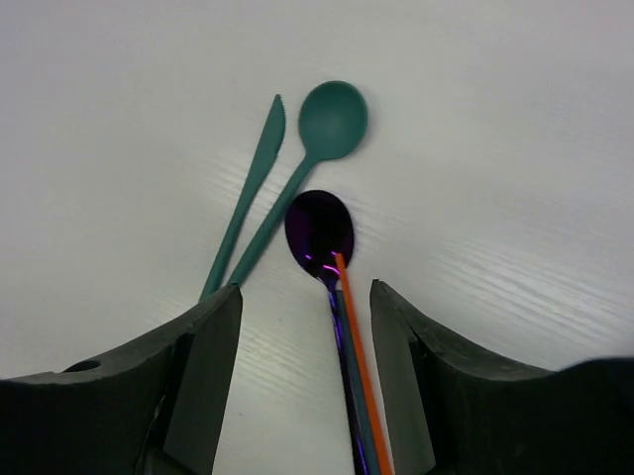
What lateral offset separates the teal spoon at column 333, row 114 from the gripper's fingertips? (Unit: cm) right 1.4 cm
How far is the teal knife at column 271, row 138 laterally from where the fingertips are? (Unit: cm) left 2.3 cm
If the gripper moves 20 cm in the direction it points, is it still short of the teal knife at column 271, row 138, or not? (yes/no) no
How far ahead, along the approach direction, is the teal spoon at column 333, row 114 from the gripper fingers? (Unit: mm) ~115 mm
